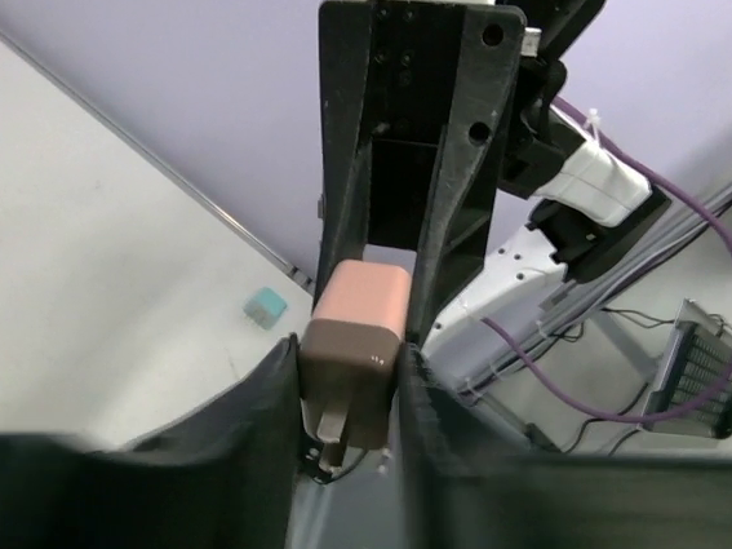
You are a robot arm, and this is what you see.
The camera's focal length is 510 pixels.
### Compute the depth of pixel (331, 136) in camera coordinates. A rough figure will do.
Roughly 181 millimetres.

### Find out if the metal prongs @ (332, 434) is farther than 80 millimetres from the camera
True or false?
True

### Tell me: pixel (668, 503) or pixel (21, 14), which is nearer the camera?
pixel (668, 503)

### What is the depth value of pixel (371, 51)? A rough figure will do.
I'd say 182 millimetres.

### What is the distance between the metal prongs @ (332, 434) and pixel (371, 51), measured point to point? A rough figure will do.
Somewhere around 132 millimetres.

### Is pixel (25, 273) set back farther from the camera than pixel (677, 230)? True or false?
False

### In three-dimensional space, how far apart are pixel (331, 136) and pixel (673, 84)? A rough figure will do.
Roughly 684 millimetres.

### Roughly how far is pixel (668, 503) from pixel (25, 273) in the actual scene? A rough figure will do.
About 568 millimetres.

